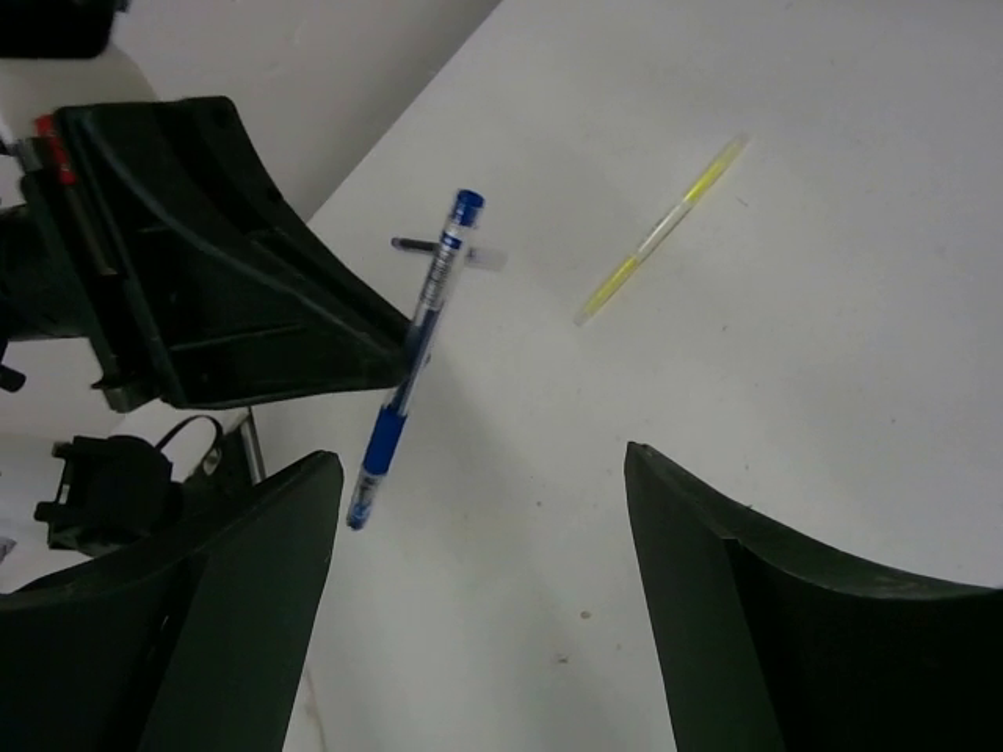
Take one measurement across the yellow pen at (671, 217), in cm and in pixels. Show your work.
Actual span ≈ 15.5 cm
Edges: (576, 323), (745, 137)
Span in pixels = √((745 − 576)² + (323 − 137)²) = 251 px
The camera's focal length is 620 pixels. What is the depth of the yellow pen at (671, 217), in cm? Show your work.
Distance = focal length × actual span / span in pixels = 620 × 15.5 / 251 = 38.3 cm
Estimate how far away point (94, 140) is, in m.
0.186
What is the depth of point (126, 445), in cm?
46.7
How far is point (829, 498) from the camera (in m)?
0.282
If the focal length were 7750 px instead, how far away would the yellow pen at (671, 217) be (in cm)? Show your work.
Distance = focal length × actual span / span in pixels = 7750 × 15.5 / 251 = 478.6 cm
